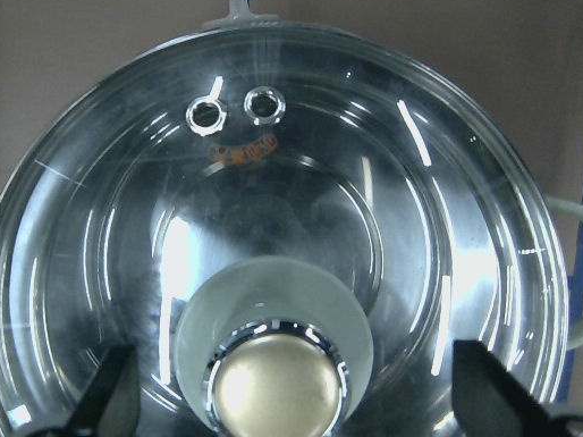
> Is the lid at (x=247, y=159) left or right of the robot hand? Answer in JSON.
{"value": "left"}
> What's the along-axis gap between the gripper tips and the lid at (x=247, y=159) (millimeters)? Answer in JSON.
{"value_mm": 109}
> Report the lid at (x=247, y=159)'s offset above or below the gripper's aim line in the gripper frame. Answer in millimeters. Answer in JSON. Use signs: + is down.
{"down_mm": -51}
